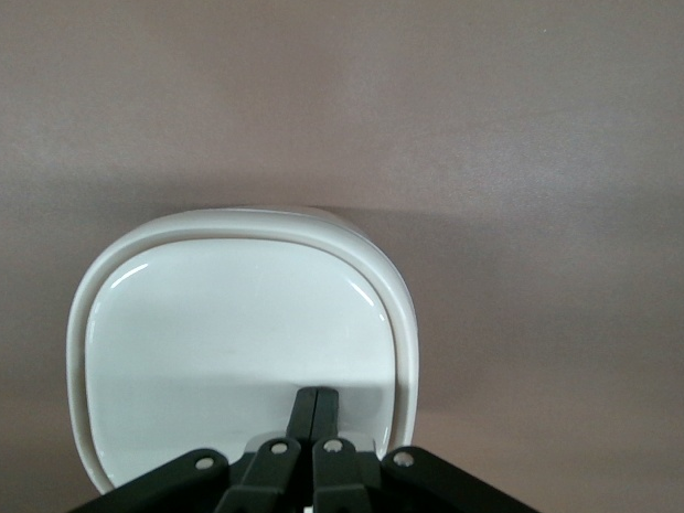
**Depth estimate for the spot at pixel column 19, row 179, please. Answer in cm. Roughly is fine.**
Approximately 28 cm

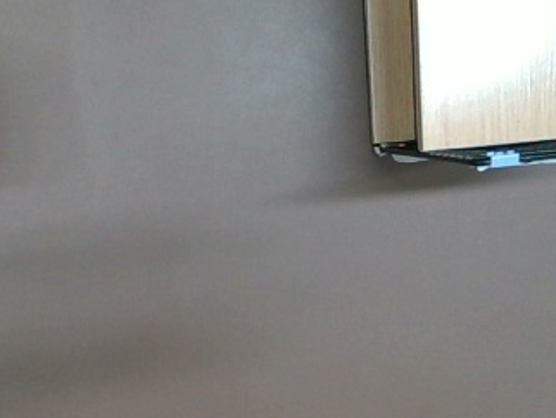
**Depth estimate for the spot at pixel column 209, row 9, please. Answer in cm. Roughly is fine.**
Approximately 60 cm

